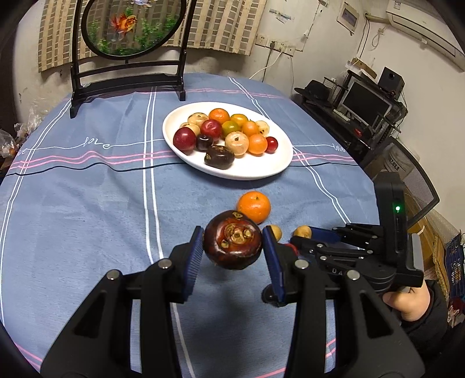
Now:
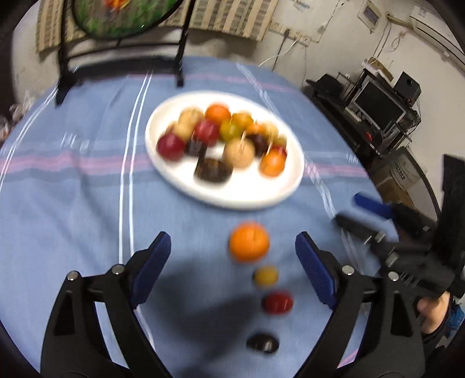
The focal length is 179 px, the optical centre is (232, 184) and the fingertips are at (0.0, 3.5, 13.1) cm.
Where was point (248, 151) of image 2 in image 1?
[246, 140]
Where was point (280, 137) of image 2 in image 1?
[272, 130]
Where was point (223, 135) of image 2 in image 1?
[224, 129]
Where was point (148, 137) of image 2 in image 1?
[166, 132]
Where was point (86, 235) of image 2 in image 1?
[114, 209]
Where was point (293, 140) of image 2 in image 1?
[283, 133]
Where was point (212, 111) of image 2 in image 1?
[214, 113]
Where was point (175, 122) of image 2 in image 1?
[186, 122]
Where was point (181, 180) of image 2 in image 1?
[194, 162]
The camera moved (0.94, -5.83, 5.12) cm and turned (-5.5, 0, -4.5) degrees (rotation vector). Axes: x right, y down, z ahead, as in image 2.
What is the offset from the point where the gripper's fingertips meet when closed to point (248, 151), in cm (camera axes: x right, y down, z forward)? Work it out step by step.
In image 1: (246, 140)
Lens distortion: small
With the camera's turn undone = (246, 140) rotated by (5.5, 0, 4.5) degrees = (251, 123)
Parallax in y = 123 - 151 = -28 px
Pixels from centre = 123 - 184 = -61 px
Depth = (focal length * move down - pixels from centre * move ahead) / parallax = (179 * (-5.83) - (-61) * 5.12) / (-28) = (-1043.57 - (-312.32)) / (-28) = -731.25 / (-28) = 26.1 cm
Right of the camera = (x - centre x) * depth / focal length = (248 - 232) * 26.1 / 179 = 2.3 cm
Down from the camera = (y - centre y) * depth / focal length = (151 - 184) * 26.1 / 179 = -4.8 cm
From the fingertips = (right, down, depth) - fingertips = (2.3, -4.8, 26.1) - (0.0, 3.5, 13.1) = (2.3, -8.3, 13.0) cm
Between the fingers? no
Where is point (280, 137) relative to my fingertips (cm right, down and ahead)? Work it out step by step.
In image 1: (272, 130)
Lens distortion: small
With the camera's turn undone = (272, 130) rotated by (5.5, 0, 4.5) degrees = (278, 114)
Parallax in y = 114 - 137 = -23 px
Pixels from centre = 114 - 184 = -70 px
Depth = (focal length * move down - pixels from centre * move ahead) / parallax = (179 * (-5.83) - (-70) * 5.12) / (-23) = (-1043.57 - (-358.4)) / (-23) = -685.17 / (-23) = 29.8 cm
Right of the camera ~ 8.5 cm
Down from the camera ~ -8.3 cm
From the fingertips = (right, down, depth) - fingertips = (8.5, -8.3, 29.8) - (0.0, 3.5, 13.1) = (8.5, -11.8, 16.7) cm
Between the fingers? no
